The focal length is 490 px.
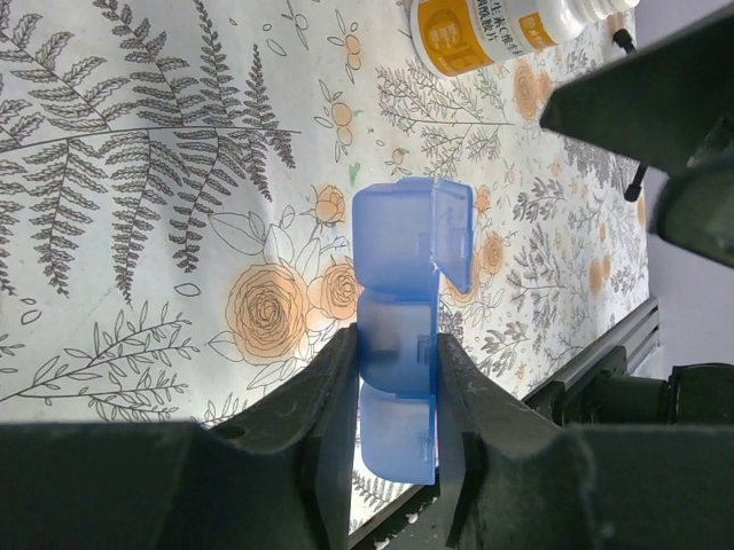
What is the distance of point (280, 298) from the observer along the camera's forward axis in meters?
0.206

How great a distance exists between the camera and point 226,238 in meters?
0.188

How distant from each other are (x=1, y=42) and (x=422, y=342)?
0.455 ft

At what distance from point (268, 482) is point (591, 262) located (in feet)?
1.650

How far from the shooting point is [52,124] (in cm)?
14.8

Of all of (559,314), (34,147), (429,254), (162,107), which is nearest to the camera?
(429,254)

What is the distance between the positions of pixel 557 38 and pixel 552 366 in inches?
10.72

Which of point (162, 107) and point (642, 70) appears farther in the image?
point (162, 107)

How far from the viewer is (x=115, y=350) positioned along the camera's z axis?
0.522 ft

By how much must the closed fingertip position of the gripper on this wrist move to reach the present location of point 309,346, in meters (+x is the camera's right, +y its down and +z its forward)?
(-0.034, 0.011, 0.068)

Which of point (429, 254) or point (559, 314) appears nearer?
point (429, 254)

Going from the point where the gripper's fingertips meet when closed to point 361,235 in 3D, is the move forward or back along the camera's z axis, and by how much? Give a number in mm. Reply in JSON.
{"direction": "back", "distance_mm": 23}

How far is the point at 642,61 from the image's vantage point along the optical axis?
0.138 meters

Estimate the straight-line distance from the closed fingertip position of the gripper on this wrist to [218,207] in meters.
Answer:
0.086

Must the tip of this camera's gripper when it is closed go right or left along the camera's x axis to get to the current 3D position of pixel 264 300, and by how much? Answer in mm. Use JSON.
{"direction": "left", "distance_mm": 50}

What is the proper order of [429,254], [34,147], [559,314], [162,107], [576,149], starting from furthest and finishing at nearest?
[576,149]
[559,314]
[162,107]
[34,147]
[429,254]

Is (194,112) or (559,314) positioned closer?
(194,112)

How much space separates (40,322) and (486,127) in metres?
0.282

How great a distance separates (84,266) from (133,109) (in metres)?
0.053

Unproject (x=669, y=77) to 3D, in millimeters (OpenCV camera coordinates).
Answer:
(90, -59, 140)

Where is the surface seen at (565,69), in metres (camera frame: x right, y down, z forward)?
(0.185, -0.191, 0.445)

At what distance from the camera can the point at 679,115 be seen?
145 millimetres

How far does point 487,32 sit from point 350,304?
0.153 meters

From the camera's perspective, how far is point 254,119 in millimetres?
198

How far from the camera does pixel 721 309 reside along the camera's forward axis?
0.653 meters

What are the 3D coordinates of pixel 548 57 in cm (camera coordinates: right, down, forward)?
(15.7, -18.8, 41.5)

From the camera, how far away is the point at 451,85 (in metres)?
0.303
